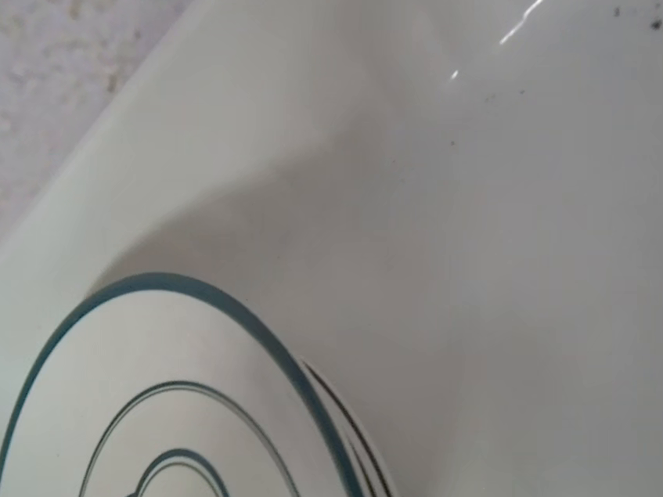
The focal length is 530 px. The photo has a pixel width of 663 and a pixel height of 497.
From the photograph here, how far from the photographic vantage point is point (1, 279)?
0.624ft

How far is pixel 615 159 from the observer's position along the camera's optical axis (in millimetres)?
139

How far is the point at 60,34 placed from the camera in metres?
0.21

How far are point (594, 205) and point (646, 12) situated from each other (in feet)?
0.15

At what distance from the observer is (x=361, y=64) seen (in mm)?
162

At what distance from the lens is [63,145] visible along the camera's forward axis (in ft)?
0.75

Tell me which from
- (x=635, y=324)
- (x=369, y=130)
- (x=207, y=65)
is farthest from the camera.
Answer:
(x=369, y=130)

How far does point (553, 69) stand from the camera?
0.15 metres

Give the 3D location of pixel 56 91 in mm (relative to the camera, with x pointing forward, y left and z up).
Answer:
(217, 113, 59)

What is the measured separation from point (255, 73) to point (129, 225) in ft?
0.22

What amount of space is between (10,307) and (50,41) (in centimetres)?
9.8

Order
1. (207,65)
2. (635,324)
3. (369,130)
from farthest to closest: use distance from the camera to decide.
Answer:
(369,130), (207,65), (635,324)

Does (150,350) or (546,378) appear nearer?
(546,378)

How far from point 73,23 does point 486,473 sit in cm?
21.2

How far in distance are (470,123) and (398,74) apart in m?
0.03

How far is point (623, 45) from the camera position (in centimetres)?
14.5

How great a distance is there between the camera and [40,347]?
209 millimetres

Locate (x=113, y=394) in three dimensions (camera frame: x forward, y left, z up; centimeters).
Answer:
(17.8, 7.7, -4.8)

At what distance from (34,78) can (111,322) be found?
0.10 m

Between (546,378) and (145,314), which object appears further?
(145,314)

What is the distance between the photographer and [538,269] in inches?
5.64

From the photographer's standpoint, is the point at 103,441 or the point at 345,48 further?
the point at 103,441

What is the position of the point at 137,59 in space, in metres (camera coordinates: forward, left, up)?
(0.231, 0.084, 0.075)
